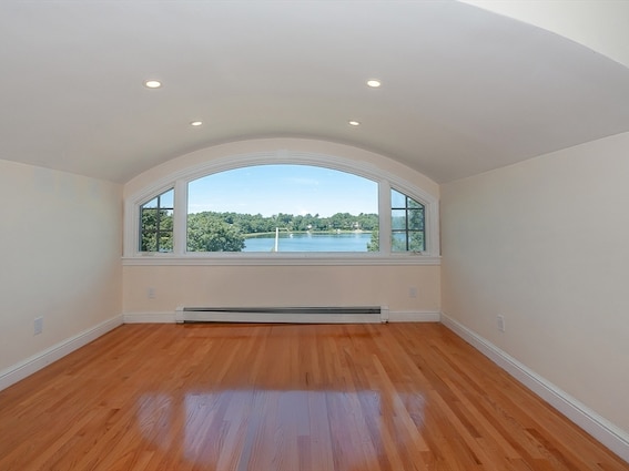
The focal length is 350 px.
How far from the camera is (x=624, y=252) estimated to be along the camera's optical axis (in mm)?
1963

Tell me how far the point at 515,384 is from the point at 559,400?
402mm

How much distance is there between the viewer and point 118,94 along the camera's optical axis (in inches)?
90.5

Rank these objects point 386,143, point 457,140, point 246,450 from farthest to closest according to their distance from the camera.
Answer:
point 386,143
point 457,140
point 246,450

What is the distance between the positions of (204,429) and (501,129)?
2.76 m

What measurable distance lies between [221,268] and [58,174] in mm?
2014

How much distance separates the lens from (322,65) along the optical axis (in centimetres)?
217

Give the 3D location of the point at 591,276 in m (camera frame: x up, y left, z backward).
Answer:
(-0.25, -1.67, -2.18)

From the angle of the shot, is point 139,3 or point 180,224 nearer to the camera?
point 139,3

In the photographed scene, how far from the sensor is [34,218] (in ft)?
9.48

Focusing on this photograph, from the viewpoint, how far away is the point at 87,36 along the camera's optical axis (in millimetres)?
1617

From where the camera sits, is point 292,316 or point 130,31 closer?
point 130,31

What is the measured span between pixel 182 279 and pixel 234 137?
1912 mm

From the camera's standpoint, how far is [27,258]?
9.20ft

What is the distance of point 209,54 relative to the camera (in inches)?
79.0

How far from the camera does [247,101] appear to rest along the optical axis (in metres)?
2.90

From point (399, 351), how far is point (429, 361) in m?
0.32

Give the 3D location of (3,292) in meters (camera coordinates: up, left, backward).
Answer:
(-0.43, 2.38, -2.57)

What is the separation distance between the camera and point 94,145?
301 centimetres

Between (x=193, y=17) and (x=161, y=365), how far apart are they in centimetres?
273

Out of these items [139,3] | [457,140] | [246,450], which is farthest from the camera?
[457,140]

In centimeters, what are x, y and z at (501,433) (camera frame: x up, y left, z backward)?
(-117, -110, -211)

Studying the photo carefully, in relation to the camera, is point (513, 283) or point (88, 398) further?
point (513, 283)
